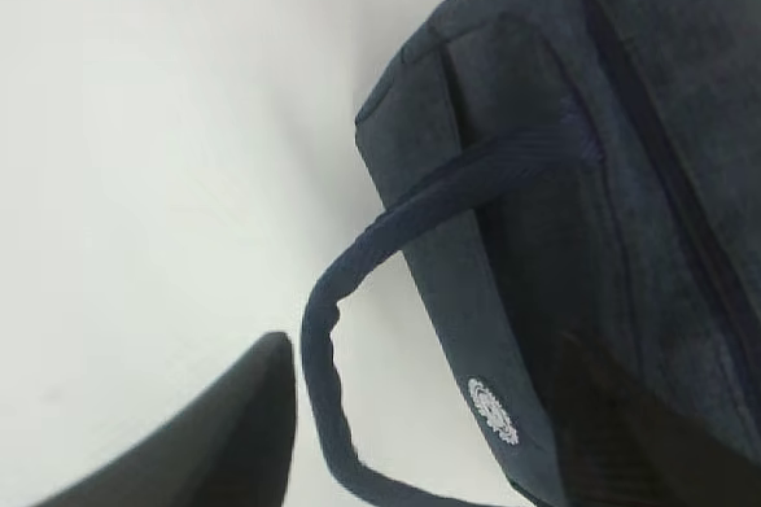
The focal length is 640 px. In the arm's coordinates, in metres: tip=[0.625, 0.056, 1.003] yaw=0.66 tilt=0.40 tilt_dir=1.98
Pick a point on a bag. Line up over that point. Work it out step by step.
Bag: at (632, 420)
Going straight down, the gripper lands at: (375, 272)
Gap right in the image ≈ 0.022 m
Gap up in the image ≈ 0.003 m
Image right, in the arm's axes = (cos(yaw), sin(yaw)) = (cos(0.66), sin(0.66)) = (0.790, 0.613)
Image up, in the arm's axes = (-sin(yaw), cos(yaw)) = (-0.613, 0.790)
Move = gap right × image right + gap up × image up = 0.022 × (0.790, 0.613) + 0.003 × (-0.613, 0.790) = (0.016, 0.016) m
Target = tip + move = (0.625, 0.056) + (0.016, 0.016) = (0.641, 0.072) m
Length of the move = √(0.016² + 0.016²) = 0.023 m
Lined up already (within 0.02 m)? 0.023 ≥ 0.02, so no
